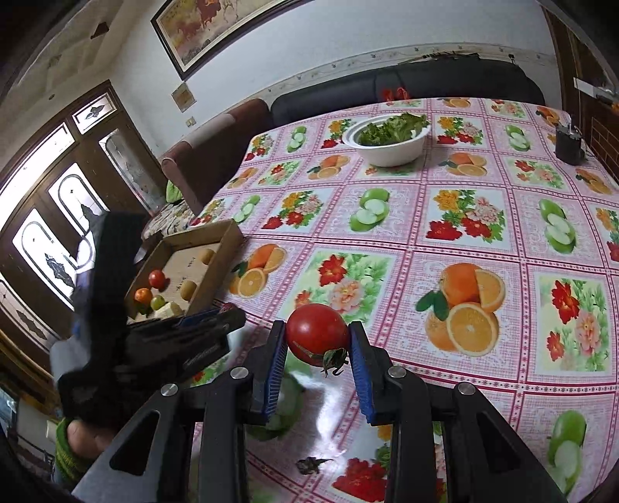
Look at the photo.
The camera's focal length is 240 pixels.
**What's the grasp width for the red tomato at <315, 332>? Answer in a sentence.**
My estimate is 2.9 cm.

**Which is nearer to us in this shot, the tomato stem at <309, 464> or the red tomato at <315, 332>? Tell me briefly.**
Closer: the red tomato

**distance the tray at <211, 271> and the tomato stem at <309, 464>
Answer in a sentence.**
They're about 24.9 cm apart.

